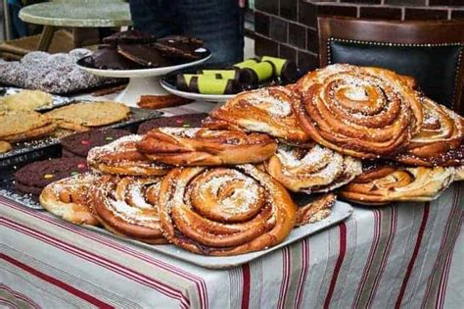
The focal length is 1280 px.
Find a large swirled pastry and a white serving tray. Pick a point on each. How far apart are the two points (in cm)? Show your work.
Large swirled pastry: at (205, 146), depth: about 197.8 cm
White serving tray: at (242, 258), depth: about 187.0 cm
Gap across the image: about 17.4 cm
Depth gap = 197.8 - 187.0 = 10.8 cm
Total distance = sqrt(gap across the image^2 + depth gap^2) = sqrt(17.4^2 + 10.8^2) = 20.5 cm
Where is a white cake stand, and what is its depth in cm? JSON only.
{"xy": [142, 79], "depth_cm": 277.2}
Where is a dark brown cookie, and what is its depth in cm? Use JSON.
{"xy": [47, 173], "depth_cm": 215.0}
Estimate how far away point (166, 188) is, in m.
1.957
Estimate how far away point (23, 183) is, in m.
2.116
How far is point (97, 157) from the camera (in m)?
2.052
